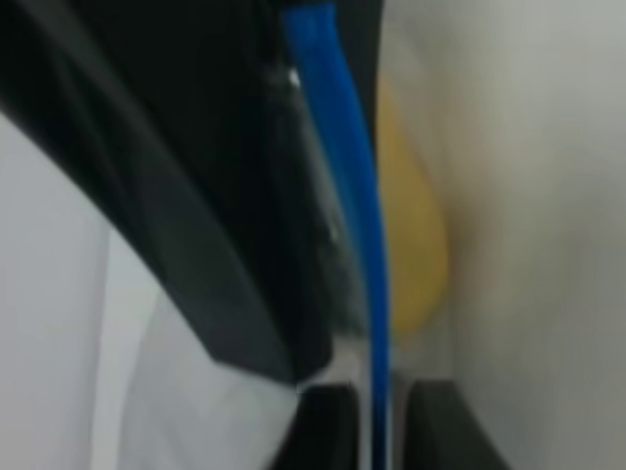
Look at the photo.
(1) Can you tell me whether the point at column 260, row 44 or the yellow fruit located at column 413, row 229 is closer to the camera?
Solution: The point at column 260, row 44.
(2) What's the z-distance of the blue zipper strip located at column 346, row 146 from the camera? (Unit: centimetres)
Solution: 11.2 centimetres.
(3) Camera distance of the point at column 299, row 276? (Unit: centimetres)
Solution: 12.2 centimetres.
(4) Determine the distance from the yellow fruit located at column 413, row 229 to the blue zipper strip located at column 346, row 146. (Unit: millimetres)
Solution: 172 millimetres.
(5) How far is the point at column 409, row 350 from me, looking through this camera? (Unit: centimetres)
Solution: 30.9 centimetres.
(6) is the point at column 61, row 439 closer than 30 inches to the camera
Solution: Yes.
